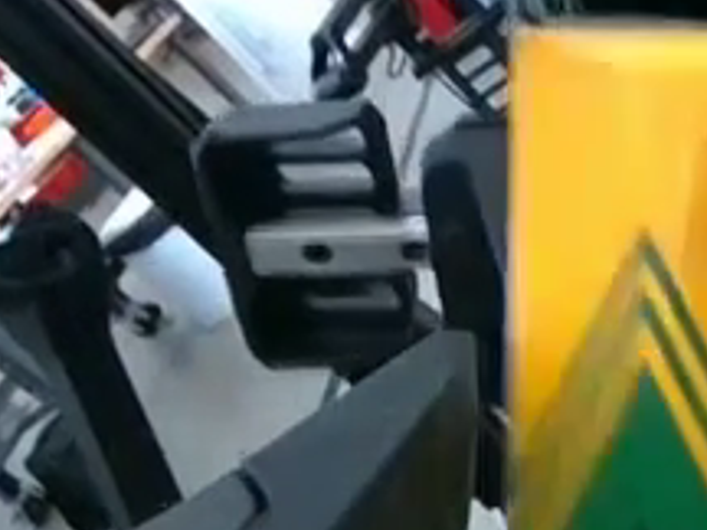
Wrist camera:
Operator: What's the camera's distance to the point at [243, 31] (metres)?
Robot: 5.638 metres
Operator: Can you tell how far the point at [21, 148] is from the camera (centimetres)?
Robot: 468.8 centimetres
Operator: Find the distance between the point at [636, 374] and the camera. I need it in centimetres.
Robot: 9.7 centimetres
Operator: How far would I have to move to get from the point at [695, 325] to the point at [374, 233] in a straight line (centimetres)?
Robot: 12.8 centimetres
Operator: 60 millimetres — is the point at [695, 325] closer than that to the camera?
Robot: No
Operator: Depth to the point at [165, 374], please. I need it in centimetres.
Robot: 477.4 centimetres
